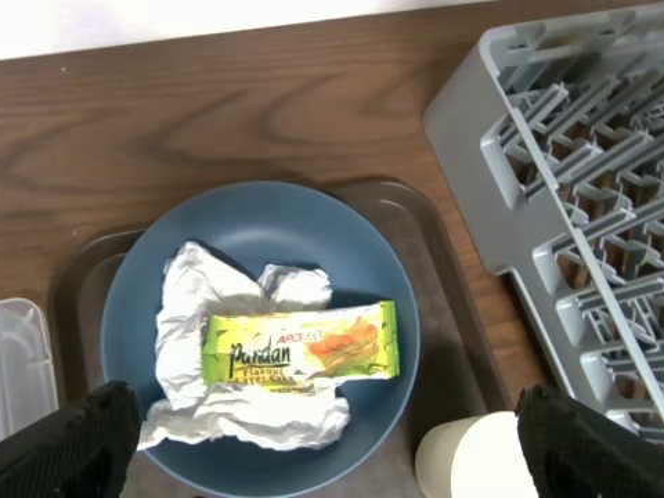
### Work out how far the gripper fingertips are from the round dark blue dish seen at (267,222). Measure in mm.
250 mm

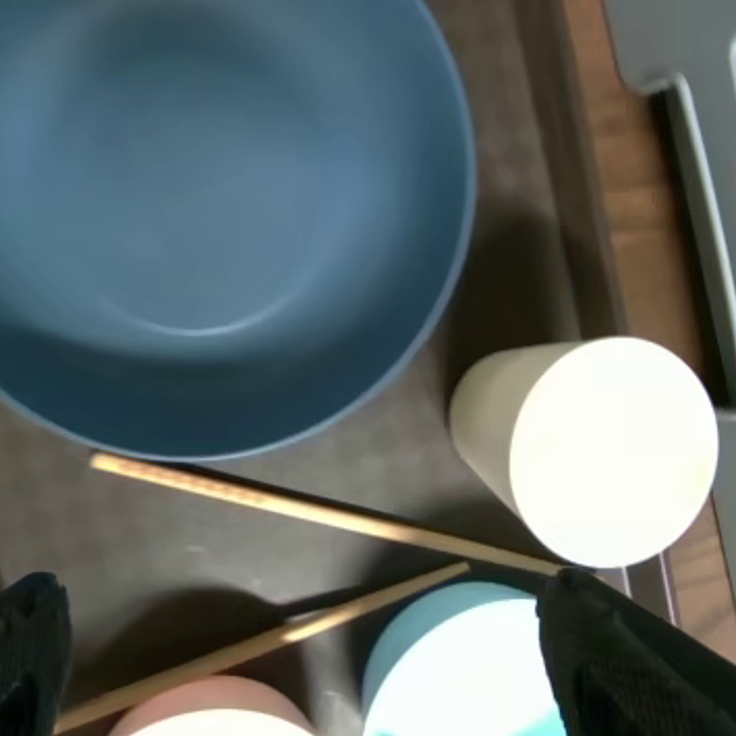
### Work out how far the gripper fingertips are from the round dark blue dish seen at (173,162). Measure in mm.
218 mm

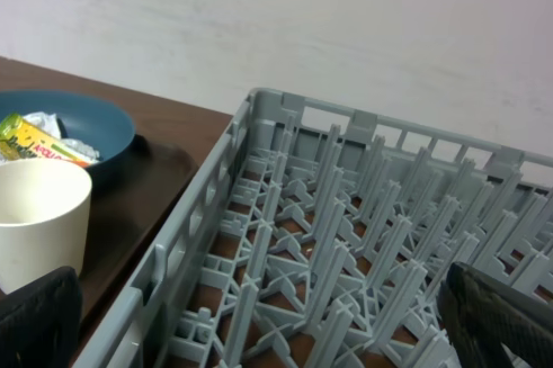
### Work out how far the gripper fingertips are from the round dark blue dish seen at (96,124). Measure in mm.
425 mm

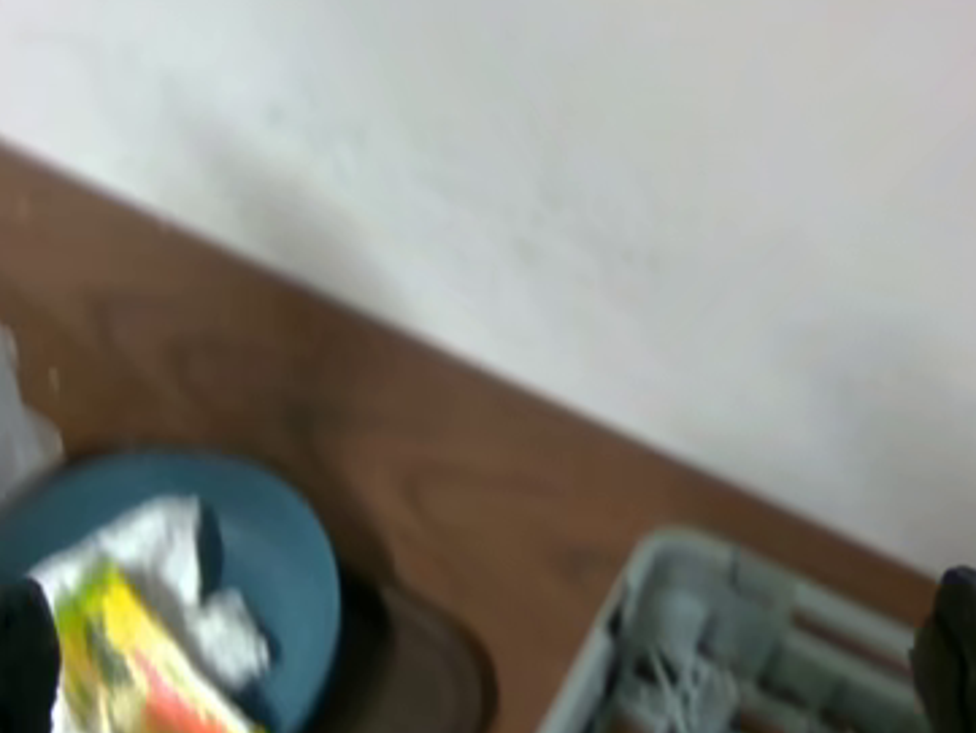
### Work out how far the gripper fingertips are from the round dark blue dish seen at (269,555). Measure in mm.
418 mm

